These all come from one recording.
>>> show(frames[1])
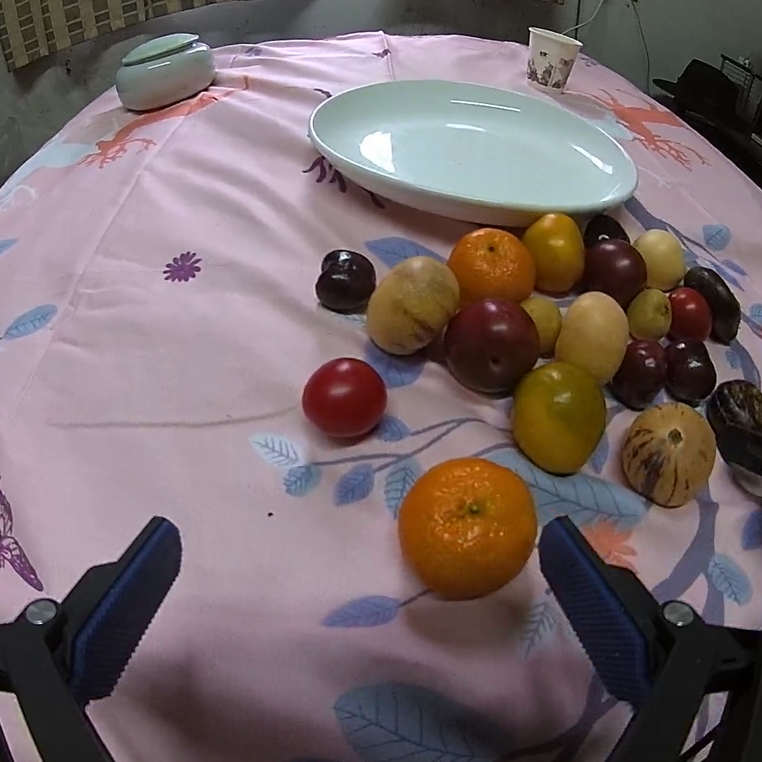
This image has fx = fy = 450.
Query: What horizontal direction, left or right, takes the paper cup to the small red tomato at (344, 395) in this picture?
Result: left
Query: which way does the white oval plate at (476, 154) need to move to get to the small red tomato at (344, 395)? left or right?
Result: left
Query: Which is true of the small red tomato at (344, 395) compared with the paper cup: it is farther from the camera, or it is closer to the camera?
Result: closer
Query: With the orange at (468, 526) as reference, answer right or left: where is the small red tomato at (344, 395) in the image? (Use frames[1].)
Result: left
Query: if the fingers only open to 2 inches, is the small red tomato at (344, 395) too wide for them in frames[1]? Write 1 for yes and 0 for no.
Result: 0
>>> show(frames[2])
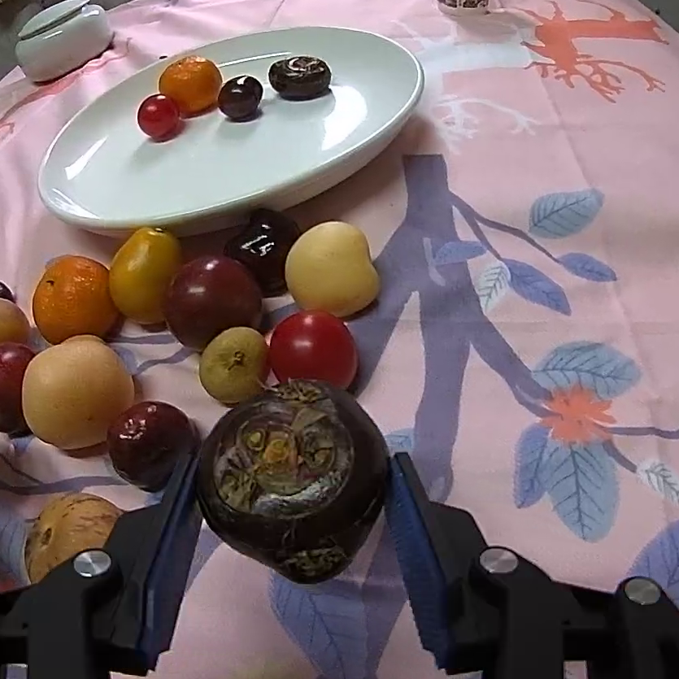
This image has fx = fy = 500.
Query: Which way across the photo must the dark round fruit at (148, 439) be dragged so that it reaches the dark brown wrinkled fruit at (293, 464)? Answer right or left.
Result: right
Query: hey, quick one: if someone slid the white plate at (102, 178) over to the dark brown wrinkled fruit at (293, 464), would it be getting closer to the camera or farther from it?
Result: closer
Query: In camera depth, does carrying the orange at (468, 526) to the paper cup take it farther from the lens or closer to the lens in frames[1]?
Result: farther
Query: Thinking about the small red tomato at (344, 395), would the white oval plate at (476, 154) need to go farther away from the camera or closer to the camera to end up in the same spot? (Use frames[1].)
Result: closer
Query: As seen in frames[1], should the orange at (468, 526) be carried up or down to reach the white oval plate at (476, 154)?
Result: up
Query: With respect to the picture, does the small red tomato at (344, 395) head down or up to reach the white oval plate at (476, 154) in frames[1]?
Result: up
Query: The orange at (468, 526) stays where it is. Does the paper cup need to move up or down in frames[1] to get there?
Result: down
